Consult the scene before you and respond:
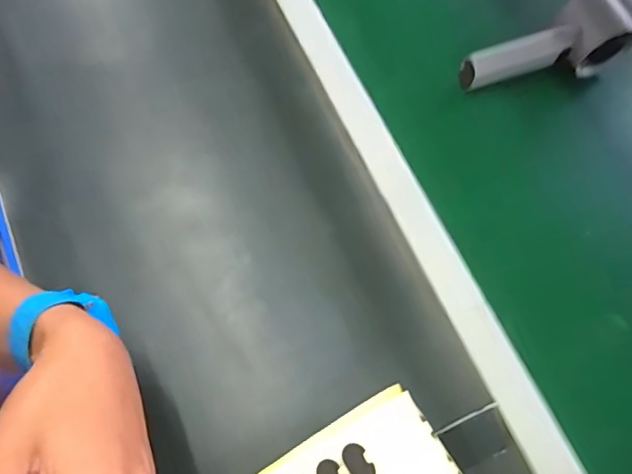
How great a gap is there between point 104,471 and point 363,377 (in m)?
0.245

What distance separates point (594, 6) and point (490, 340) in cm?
31.1

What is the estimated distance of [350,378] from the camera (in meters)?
0.408

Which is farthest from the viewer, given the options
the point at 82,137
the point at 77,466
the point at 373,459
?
the point at 82,137

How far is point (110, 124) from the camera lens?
1.541 ft

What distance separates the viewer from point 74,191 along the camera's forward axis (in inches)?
17.48

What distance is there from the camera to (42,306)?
0.265 metres

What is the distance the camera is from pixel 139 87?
48.1cm

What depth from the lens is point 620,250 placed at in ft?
1.797

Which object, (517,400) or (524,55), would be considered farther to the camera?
(524,55)

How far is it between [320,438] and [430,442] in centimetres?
8.1

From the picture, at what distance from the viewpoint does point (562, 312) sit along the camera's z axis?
1.827 ft

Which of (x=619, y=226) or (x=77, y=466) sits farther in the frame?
(x=619, y=226)

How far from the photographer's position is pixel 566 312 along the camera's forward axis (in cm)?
55.5

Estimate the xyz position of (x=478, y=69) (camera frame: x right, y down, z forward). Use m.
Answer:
(0.144, -0.150, 0.483)

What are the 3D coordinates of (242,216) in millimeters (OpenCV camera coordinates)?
(-65, -18, 450)

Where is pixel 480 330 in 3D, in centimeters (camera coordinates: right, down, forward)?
(13.6, 7.8, 43.6)

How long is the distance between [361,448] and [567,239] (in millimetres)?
352

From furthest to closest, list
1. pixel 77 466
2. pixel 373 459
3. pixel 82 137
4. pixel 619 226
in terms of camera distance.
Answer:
pixel 619 226
pixel 82 137
pixel 373 459
pixel 77 466

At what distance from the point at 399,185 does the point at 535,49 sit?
0.578 ft

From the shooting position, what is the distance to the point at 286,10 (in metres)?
0.521

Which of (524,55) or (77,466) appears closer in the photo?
(77,466)

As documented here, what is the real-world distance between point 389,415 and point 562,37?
1.231 ft
